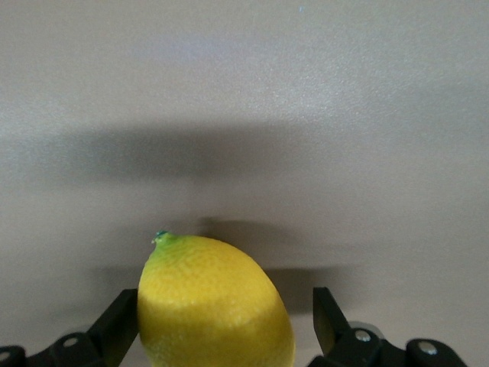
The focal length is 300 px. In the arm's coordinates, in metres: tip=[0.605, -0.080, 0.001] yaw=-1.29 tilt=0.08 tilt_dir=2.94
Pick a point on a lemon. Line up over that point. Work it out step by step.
Lemon: at (210, 302)
Where the gripper would land: (226, 292)
Error right in the picture ~ -0.002 m
Error up in the picture ~ 0.021 m, ignoring height (the point only appears below the landing spot because of the viewpoint)
Picture right, in the arm's axes = (cos(yaw), sin(yaw)) = (cos(-1.29), sin(-1.29)) = (0.277, -0.961)
Picture up, in the arm's axes = (-sin(yaw), cos(yaw)) = (0.961, 0.277)
Move = error right * picture right + error up * picture up = -0.002 * (0.277, -0.961) + 0.021 * (0.961, 0.277) = (0.020, 0.008) m
New position = tip + move = (0.605, -0.080) + (0.020, 0.008) = (0.625, -0.072) m
Distance to move = sqrt(0.020**2 + 0.008**2) = 0.022 m
Lined up to begin with (within 0.02 m)? 0.022 >= 0.02, so no
